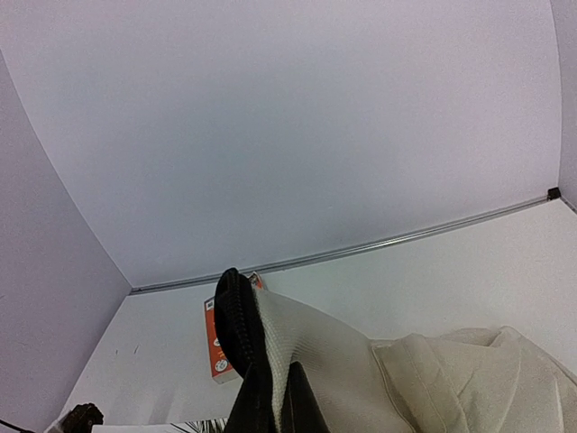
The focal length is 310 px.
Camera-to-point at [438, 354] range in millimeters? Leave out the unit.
312
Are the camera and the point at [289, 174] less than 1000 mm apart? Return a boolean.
true
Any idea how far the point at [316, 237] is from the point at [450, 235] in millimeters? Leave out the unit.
278
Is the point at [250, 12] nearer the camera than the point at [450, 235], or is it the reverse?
point at [250, 12]
